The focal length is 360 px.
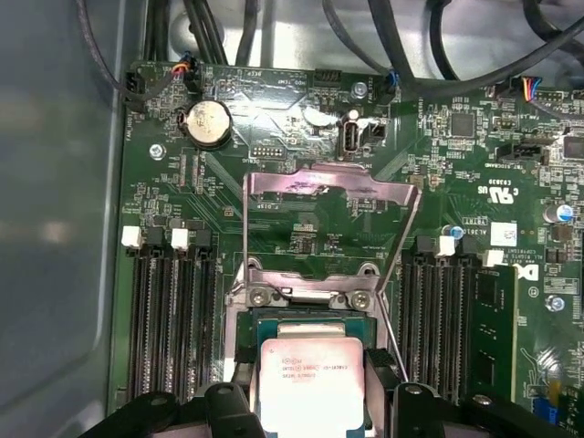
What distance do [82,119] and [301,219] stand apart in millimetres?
102

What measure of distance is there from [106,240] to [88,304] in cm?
2.9

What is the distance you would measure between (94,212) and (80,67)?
5.8 cm

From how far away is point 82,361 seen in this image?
0.492ft

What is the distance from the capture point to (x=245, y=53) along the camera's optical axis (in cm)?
19.2

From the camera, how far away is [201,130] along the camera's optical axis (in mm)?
168

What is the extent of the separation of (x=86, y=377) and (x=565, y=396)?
212 mm

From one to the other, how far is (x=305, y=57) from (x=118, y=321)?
162mm

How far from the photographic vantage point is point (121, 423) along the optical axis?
0.09m

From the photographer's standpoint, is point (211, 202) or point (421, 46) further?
point (421, 46)

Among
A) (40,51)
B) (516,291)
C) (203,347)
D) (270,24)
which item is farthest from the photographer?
(270,24)

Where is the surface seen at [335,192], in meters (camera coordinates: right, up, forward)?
(0.021, 0.015, 0.176)

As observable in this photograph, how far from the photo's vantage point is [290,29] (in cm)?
19.2

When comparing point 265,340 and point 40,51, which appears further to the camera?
point 265,340

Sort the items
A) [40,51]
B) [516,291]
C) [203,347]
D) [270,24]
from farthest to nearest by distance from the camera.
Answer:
[270,24] → [203,347] → [516,291] → [40,51]

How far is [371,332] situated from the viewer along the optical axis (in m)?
0.17

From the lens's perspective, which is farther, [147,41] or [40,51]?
[147,41]

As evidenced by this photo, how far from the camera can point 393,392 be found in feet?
0.36

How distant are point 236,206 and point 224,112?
0.04 m

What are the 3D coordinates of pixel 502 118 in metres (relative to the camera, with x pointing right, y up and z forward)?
(0.107, 0.053, 0.181)

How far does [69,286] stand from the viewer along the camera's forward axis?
139mm

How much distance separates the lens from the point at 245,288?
167mm

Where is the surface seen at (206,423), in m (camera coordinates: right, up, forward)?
(-0.022, -0.053, 0.094)
